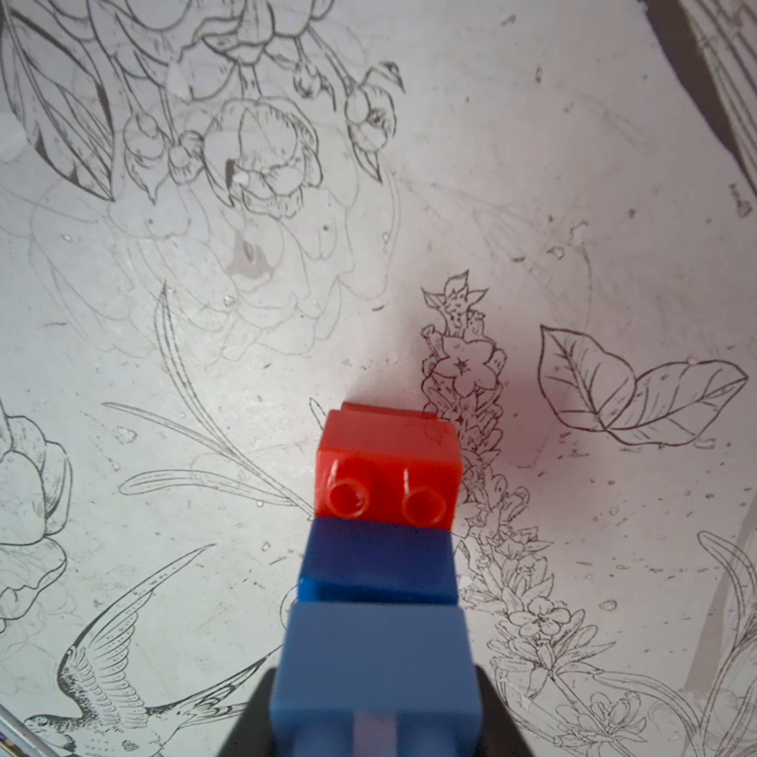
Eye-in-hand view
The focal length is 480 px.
1. If the gripper moves 40 millimetres in the direction it points, is it still short of the red bricks, or not? (Y/N)
N
2. how far till the fingertips are even with the dark blue brick at pixel column 378, row 570
In mm, please. Leave out the unit.
11
3. L/R offset to the red bricks from the tips? In mm, please.
right by 3
4. how far do my fingers have to go to hit the top blue brick at pixel column 378, row 669, each way
In mm, please.
right by 0, then up by 21, then back by 10
